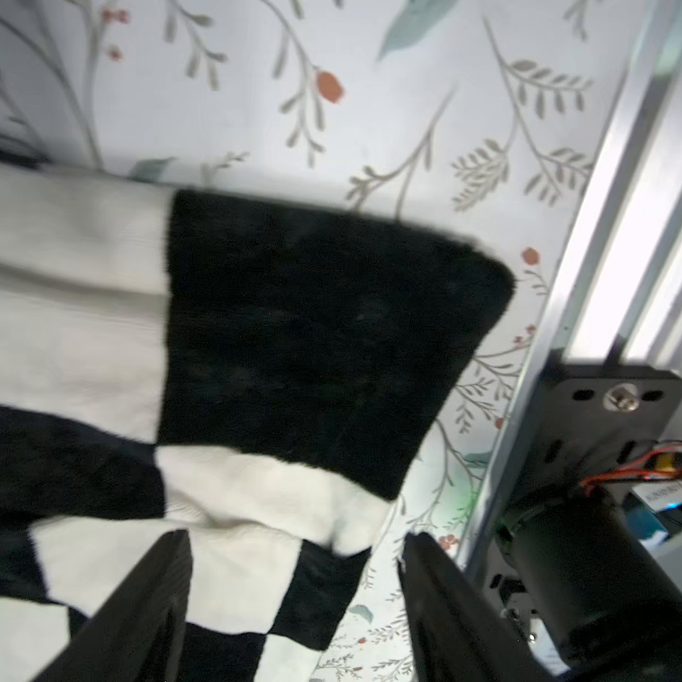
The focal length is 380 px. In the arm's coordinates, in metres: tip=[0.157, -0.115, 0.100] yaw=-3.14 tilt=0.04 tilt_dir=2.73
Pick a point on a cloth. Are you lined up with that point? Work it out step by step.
Cloth: at (77, 365)
Going straight down, the gripper lands at: (300, 354)
Offset right in the picture ≈ -0.108 m
Offset up in the picture ≈ -0.008 m
Picture right, in the arm's axes = (cos(yaw), sin(yaw)) = (cos(-3.14), sin(-3.14)) = (-1.000, -0.002)
Picture up, in the arm's axes = (-sin(yaw), cos(yaw)) = (0.002, -1.000)
Move = offset right × picture right + offset up × picture up = -0.108 × (-1.000, -0.002) + (-0.008) × (0.002, -1.000) = (0.108, 0.008) m
New position = tip + move = (0.157, -0.115) + (0.108, 0.008) = (0.265, -0.107) m
Distance to move = √(0.108² + 0.008²) = 0.108 m
Lined up (within 0.02 m)? 0.108 ≥ 0.02, so no
